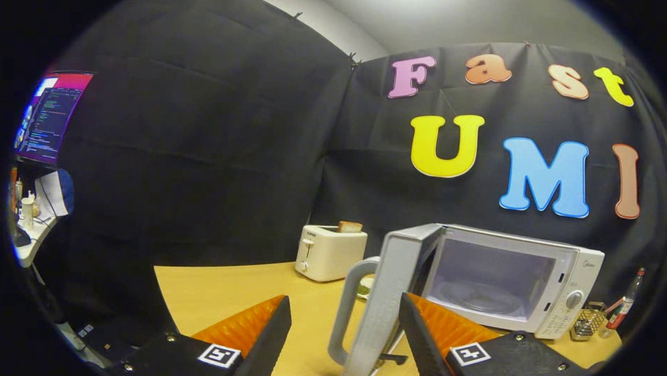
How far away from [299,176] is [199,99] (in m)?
0.621

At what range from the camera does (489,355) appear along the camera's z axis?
0.155 ft

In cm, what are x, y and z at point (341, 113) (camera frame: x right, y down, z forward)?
(4.0, -49.5, 126.6)

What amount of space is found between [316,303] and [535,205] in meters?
0.740

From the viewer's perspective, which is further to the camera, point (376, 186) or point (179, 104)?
point (376, 186)

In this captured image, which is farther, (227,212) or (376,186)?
(376,186)

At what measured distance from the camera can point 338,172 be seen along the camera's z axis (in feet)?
3.802

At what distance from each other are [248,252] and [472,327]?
1.006 m

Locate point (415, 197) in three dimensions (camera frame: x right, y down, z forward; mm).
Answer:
(319, 37, 862)

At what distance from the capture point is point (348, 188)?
109.7cm

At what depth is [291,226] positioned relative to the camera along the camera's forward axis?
1083 mm

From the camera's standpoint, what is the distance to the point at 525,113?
595 millimetres

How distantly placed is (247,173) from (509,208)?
1007mm

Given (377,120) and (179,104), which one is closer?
(179,104)

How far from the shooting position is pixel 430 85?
93.2 cm

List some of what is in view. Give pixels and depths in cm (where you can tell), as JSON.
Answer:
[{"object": "wooden table", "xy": [227, 290], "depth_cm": 43.4}, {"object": "white toaster", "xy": [330, 252], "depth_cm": 60.5}, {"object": "long handle", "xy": [344, 311]}, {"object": "monitor", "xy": [49, 116]}, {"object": "small wire basket", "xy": [587, 322]}, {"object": "glass turntable", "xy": [486, 297]}]

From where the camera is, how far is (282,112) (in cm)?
100.6

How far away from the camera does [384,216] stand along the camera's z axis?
936 millimetres
